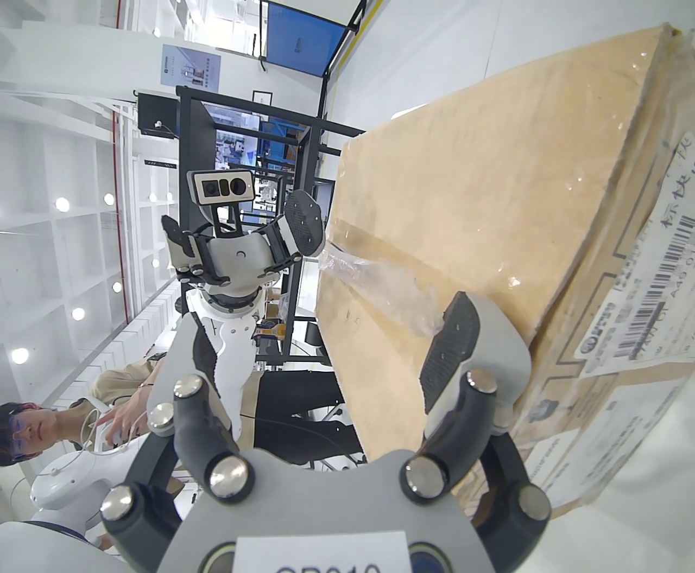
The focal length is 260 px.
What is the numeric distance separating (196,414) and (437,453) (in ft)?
0.201

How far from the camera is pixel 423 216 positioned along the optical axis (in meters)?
0.145

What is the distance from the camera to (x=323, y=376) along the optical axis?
1095mm

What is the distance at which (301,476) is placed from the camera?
5.8cm

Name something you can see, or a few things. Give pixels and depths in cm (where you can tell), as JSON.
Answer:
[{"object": "white printed label", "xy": [640, 305]}, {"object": "box", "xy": [478, 172], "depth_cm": 11.1}]

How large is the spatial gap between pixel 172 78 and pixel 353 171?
3.840m

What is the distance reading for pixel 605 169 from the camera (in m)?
0.067

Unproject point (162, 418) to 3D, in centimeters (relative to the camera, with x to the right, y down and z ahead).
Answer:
(-5.0, 3.7, 7.0)

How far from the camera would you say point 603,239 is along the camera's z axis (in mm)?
71

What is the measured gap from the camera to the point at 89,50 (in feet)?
7.943

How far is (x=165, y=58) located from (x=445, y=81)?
3171mm

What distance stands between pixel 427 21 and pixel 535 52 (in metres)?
1.034

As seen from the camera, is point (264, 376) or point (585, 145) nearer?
point (585, 145)

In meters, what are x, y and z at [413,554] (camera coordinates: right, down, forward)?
(0.013, 0.050, 0.046)

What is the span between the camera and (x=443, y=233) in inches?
5.06

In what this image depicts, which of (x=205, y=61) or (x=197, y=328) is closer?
(x=197, y=328)

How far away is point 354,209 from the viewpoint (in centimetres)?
25.6

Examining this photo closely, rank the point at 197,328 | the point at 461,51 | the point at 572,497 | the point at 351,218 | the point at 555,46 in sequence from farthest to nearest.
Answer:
the point at 461,51 → the point at 555,46 → the point at 351,218 → the point at 572,497 → the point at 197,328
